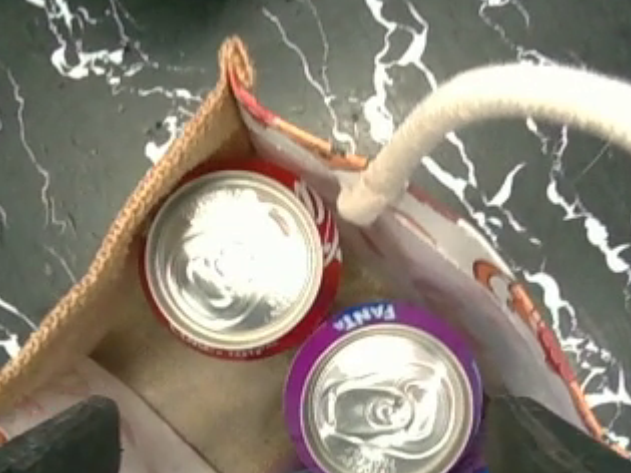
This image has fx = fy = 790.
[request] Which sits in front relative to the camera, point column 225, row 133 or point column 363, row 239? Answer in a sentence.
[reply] Between point column 225, row 133 and point column 363, row 239, the one more in the foreground is point column 225, row 133.
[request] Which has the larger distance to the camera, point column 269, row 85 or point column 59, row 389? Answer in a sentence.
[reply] From the camera's viewpoint, the farther of point column 269, row 85 and point column 59, row 389 is point column 269, row 85.
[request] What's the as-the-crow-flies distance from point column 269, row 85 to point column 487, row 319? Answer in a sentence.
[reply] The 3D distance between point column 269, row 85 and point column 487, row 319 comes to 16.2 cm.
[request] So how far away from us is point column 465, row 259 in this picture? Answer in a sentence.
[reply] Point column 465, row 259 has a depth from the camera of 22.2 cm.
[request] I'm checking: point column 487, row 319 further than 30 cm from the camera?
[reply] No.
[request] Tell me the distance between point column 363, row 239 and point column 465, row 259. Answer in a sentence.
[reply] Measured in 3D, the distance from point column 363, row 239 to point column 465, row 259 is 9.0 cm.
